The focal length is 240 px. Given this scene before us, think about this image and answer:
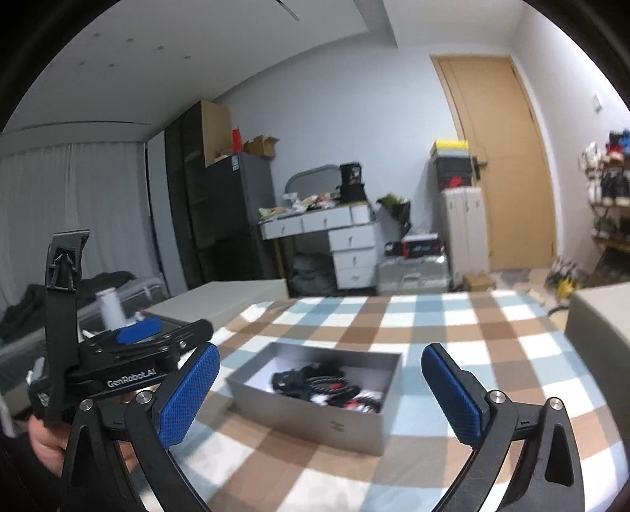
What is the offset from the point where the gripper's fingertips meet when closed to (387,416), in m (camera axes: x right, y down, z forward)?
(0.057, 0.089, 0.053)

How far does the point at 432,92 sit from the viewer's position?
1.551 m

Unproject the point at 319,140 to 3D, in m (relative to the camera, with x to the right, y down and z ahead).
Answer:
(-0.024, -1.280, 2.079)

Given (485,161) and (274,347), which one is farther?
(485,161)

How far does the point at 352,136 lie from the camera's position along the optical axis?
1.956m

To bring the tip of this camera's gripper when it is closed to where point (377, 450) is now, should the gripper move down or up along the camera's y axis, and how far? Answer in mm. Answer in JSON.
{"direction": "down", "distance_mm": 125}

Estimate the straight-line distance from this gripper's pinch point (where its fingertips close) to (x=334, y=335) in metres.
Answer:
0.335

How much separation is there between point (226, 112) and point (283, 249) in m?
1.883

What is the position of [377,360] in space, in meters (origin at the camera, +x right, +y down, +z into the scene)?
(0.063, 0.099, 0.259)

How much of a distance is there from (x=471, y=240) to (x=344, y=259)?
94.4cm

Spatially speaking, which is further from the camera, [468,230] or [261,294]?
[468,230]

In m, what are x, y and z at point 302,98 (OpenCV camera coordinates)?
(-0.194, -1.784, 2.005)

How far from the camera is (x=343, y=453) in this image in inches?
7.43

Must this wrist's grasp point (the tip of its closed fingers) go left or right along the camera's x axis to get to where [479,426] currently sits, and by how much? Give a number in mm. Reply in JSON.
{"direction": "right", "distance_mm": 49}

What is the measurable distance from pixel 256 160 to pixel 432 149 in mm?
1591

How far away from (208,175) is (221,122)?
0.796 m

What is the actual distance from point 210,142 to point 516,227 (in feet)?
10.288

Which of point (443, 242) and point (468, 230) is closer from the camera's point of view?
point (468, 230)

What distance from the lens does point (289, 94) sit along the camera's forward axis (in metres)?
2.038

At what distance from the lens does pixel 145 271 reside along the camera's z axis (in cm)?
269.8

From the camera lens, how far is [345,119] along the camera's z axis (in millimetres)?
1929

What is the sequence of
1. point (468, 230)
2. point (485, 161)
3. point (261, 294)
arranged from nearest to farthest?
point (261, 294)
point (468, 230)
point (485, 161)

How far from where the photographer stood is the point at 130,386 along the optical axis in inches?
3.83

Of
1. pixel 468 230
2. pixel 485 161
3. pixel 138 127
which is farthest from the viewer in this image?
pixel 138 127

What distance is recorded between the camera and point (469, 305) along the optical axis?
0.446 metres

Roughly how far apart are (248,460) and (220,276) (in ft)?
8.001

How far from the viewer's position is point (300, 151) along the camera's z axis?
2180mm
